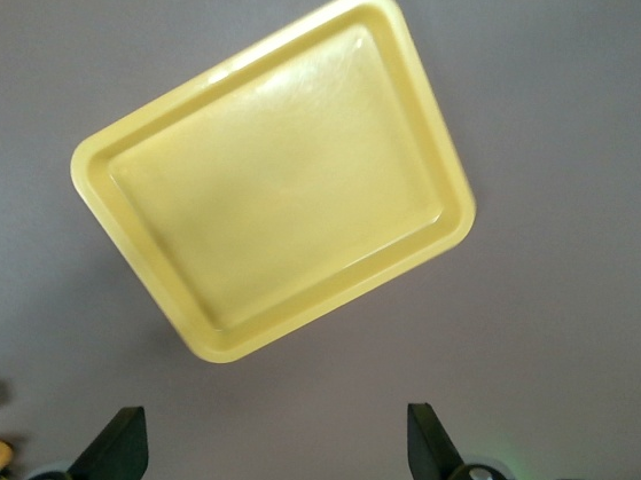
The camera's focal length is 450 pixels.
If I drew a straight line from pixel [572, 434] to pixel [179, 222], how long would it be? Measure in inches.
23 inches
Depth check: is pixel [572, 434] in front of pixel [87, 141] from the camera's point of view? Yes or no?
no
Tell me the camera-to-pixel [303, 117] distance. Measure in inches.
17 inches
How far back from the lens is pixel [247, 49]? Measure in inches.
15 inches
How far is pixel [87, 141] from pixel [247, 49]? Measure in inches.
6 inches
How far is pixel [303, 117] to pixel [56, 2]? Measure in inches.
9 inches
